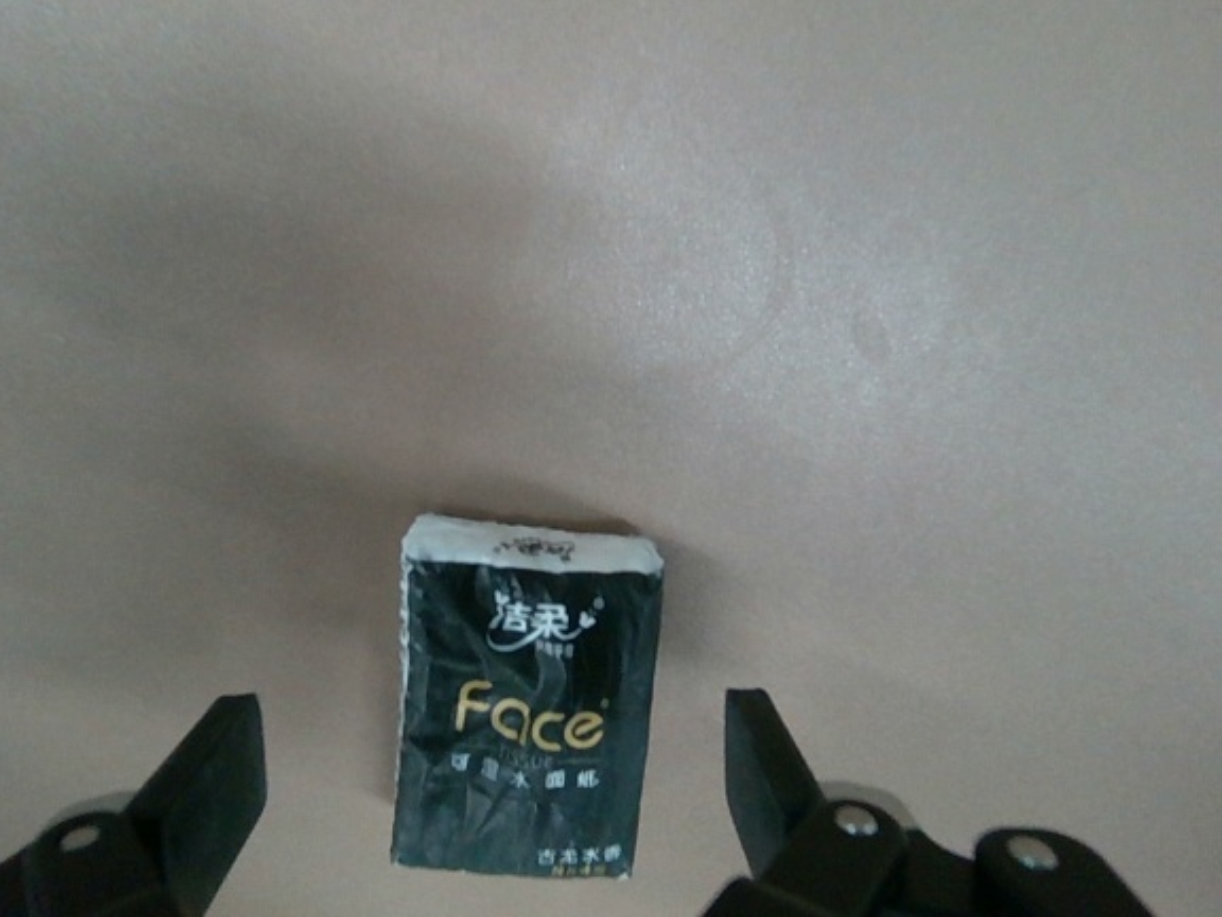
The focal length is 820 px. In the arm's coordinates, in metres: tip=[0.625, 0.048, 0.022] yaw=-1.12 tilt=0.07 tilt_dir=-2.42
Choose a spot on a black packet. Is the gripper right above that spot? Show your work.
Black packet: at (525, 722)
Spot straight below the gripper: (494, 709)
Error right in the picture: about 0.006 m
Error up in the picture: about 0.001 m
Picture right, in the arm's axes = (cos(yaw), sin(yaw)) = (cos(-1.12), sin(-1.12)) = (0.436, -0.900)
Picture up, in the arm's axes = (-sin(yaw), cos(yaw)) = (0.900, 0.436)
Move = error right * picture right + error up * picture up = 0.006 * (0.436, -0.900) + 0.001 * (0.900, 0.436) = (0.004, -0.005) m
Target = tip + move = (0.625, 0.048) + (0.004, -0.005) = (0.629, 0.043) m
Length of the move = sqrt(0.004^2 + (-0.005)^2) = 0.006 m
Lined up (within 0.02 m)? 0.006 < 0.02, so yes
